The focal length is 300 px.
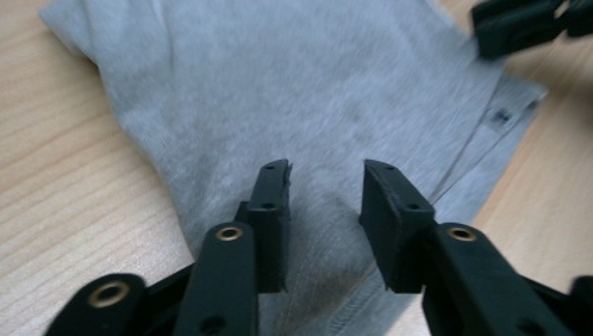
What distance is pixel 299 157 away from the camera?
0.143 metres

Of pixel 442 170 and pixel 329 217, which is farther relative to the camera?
pixel 442 170

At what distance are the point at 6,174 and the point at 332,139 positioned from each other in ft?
0.483

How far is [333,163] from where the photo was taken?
0.144 metres

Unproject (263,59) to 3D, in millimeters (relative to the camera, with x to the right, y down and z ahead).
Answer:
(-19, -61, 170)

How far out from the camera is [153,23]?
16.3cm

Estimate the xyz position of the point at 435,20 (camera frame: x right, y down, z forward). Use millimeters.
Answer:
(100, -107, 218)

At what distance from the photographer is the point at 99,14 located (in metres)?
0.154

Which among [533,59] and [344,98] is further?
[533,59]

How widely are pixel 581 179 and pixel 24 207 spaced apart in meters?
0.285

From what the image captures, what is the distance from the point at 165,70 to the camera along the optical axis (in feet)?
0.490

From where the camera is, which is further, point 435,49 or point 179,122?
point 435,49

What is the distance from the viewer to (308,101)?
0.165 m

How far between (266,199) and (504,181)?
153mm

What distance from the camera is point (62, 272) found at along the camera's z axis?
113 mm

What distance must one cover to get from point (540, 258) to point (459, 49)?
0.141 meters

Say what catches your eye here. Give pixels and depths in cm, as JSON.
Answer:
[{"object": "cloth", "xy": [280, 91], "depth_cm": 16.4}]

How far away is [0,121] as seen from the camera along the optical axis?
145mm
